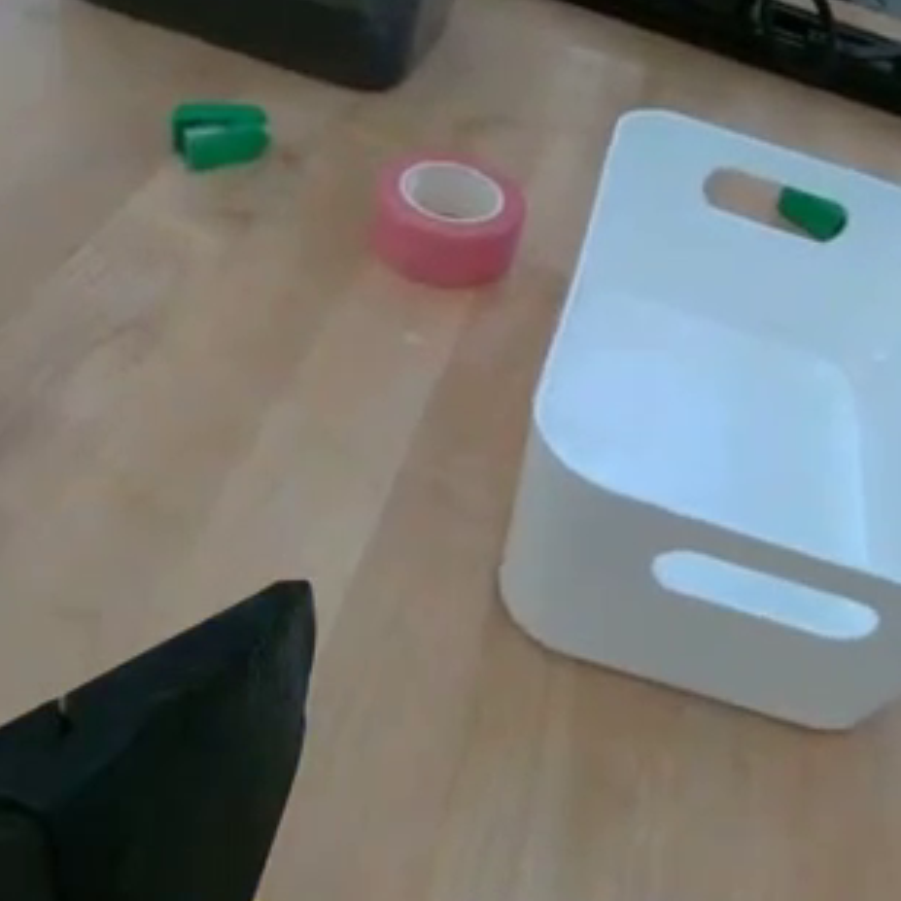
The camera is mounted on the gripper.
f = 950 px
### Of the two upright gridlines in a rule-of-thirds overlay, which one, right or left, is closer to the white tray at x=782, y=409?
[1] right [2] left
[1]

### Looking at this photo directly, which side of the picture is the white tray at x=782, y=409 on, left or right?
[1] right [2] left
[1]

